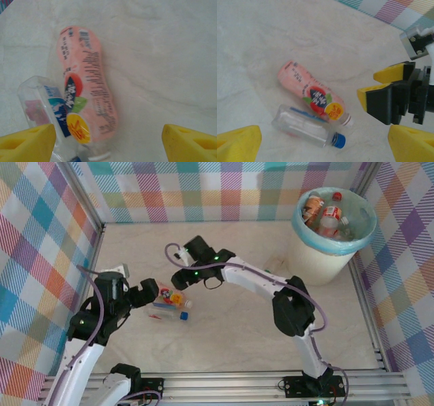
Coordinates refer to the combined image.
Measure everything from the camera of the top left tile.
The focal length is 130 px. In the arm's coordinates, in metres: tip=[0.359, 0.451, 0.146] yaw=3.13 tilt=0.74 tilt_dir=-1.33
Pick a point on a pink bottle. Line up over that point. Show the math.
Pink bottle: at (88, 87)
Going straight down, the gripper lands at: (126, 122)
Offset right in the picture ≈ -0.042 m
Offset up in the picture ≈ 0.046 m
Picture right, in the arm's axes = (cos(yaw), sin(yaw)) = (cos(3.13), sin(3.13)) = (-1.000, 0.012)
Picture up, in the arm's axes = (-sin(yaw), cos(yaw)) = (-0.012, -1.000)
Move = offset right × picture right + offset up × picture up = -0.042 × (-1.000, 0.012) + 0.046 × (-0.012, -1.000) = (0.041, -0.047) m
Goal = tip + move = (0.359, 0.451) + (0.041, -0.047) = (0.400, 0.404) m
Length of the move = √(0.041² + (-0.047)²) = 0.062 m
Already lined up (within 0.02 m)? 0.062 ≥ 0.02, so no
